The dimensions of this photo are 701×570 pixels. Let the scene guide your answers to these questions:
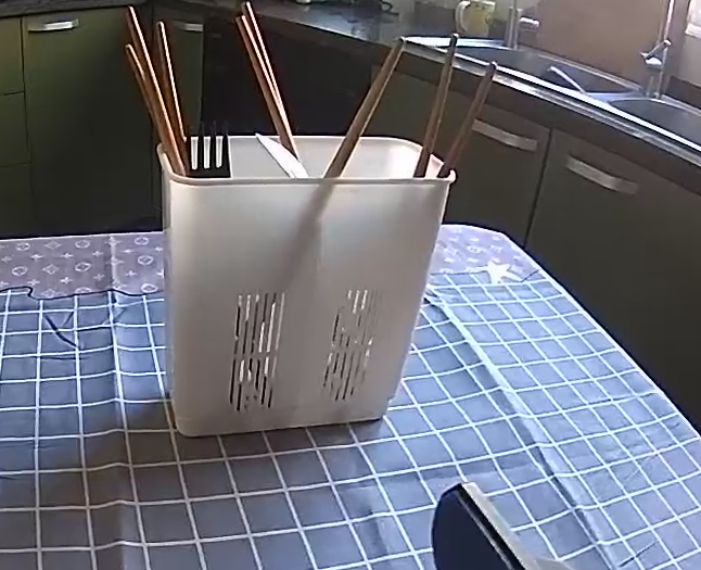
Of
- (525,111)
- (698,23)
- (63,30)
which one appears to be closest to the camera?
(525,111)

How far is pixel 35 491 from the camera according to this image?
30.7cm

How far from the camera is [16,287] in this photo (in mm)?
472

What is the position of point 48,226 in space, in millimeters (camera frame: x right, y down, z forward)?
(-917, -187, 1890)

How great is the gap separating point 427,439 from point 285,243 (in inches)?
6.31

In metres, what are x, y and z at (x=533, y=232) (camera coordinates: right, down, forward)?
(0.304, -0.084, 1.068)

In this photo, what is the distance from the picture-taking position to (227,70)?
5.243 ft

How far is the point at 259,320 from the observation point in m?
0.336

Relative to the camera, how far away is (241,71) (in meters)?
1.548

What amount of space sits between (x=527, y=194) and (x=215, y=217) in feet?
2.785

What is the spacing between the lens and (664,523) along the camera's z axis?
36.5 cm

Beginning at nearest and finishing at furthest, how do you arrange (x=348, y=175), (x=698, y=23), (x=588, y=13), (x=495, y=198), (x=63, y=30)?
(x=348, y=175) < (x=495, y=198) < (x=698, y=23) < (x=588, y=13) < (x=63, y=30)

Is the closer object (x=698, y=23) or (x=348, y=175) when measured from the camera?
(x=348, y=175)

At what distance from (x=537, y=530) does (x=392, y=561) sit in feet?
0.300

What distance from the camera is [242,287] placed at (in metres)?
0.322

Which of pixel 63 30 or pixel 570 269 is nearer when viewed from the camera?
pixel 570 269

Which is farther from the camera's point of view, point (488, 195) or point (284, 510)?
point (488, 195)

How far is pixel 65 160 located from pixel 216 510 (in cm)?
175.1

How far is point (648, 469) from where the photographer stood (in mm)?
407

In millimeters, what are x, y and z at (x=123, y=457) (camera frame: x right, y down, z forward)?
(-122, 96, 343)

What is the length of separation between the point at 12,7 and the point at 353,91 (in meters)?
0.962

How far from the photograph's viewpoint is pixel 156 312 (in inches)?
18.57

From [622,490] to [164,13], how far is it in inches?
68.95
